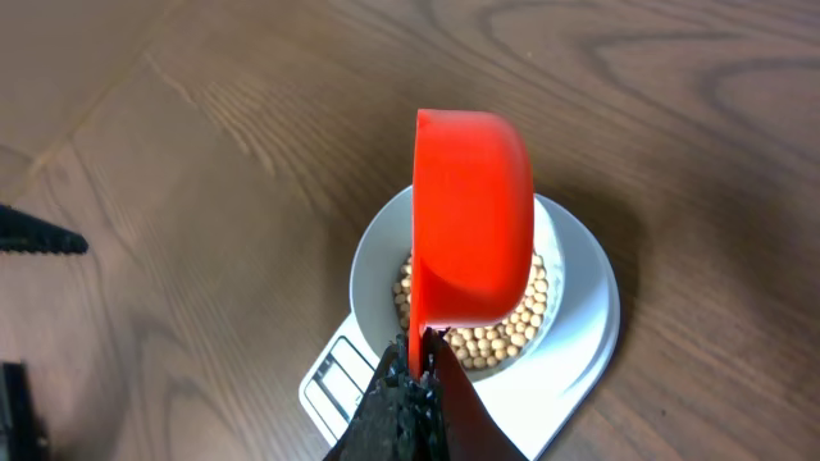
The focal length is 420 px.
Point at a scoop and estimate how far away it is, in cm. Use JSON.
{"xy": [470, 167], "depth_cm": 9.5}
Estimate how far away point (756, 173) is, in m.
0.250
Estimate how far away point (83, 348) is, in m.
0.476
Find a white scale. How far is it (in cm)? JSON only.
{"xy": [531, 404], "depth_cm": 22.5}
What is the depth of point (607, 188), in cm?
28.6
